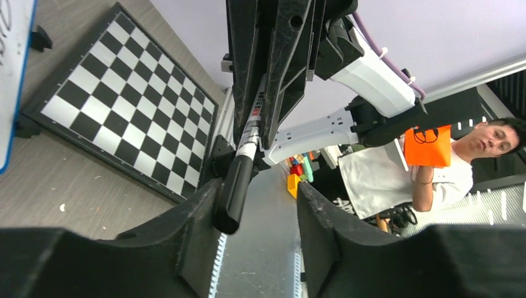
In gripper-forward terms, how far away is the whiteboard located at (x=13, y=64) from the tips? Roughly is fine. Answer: roughly 198 mm
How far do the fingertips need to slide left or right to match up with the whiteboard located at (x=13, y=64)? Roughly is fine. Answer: left: 293 mm
